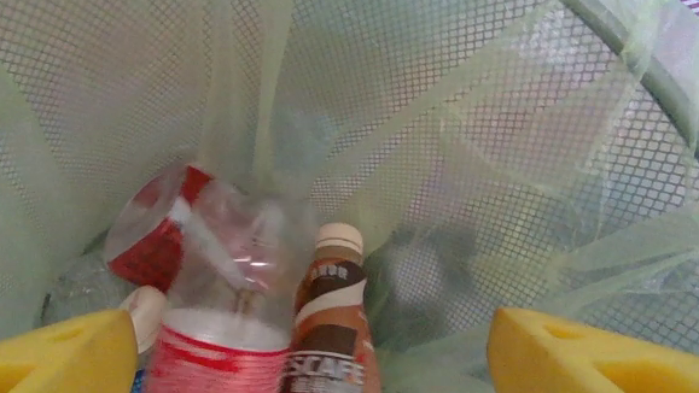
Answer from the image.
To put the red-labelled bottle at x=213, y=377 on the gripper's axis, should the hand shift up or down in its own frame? down
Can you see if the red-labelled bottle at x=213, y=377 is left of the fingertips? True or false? true
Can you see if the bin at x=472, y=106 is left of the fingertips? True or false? false
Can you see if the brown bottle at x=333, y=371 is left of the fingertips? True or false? false
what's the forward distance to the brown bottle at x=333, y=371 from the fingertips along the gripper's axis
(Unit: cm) 9.4 cm
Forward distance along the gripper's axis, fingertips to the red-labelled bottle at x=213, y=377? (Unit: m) 0.071 m
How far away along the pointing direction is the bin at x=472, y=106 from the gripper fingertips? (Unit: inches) 4.8 in
